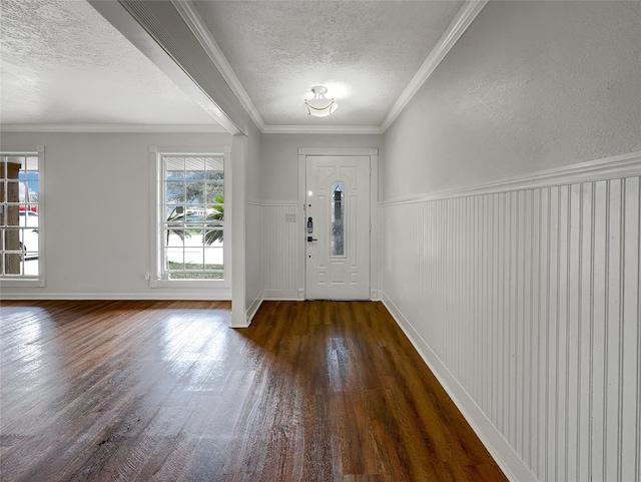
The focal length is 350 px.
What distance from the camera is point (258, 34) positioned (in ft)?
8.32

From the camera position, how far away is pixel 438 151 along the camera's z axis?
2760mm

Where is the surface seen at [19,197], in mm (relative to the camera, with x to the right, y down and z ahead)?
(-4606, -659, 5398)

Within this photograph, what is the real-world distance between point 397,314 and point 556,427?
2.89 m

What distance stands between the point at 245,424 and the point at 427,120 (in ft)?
8.91

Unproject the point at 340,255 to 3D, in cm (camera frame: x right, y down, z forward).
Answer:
(29, 21, 528)

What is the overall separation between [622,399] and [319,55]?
2.82 metres

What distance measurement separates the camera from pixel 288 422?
213cm

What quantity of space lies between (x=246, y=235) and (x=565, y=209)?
332 centimetres

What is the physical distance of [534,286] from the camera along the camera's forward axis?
1.50 m

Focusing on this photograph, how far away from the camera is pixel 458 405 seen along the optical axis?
2.31 meters

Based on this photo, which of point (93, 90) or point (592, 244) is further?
point (93, 90)

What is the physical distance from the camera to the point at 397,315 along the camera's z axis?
425cm

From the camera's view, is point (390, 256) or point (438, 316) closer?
point (438, 316)

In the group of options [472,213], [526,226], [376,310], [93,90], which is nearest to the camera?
[526,226]

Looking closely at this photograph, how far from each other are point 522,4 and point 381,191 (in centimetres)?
364

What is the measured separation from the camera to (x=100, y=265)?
529 cm

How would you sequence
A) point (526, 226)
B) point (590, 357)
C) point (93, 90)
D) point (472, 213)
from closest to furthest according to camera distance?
point (590, 357)
point (526, 226)
point (472, 213)
point (93, 90)

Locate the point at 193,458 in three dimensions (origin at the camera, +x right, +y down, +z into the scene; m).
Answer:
(-0.65, 1.12, 1.82)

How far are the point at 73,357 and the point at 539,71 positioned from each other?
3.96m

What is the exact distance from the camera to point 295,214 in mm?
5242

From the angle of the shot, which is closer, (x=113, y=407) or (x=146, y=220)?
(x=113, y=407)

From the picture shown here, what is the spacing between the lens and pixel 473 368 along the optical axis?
2.11 metres
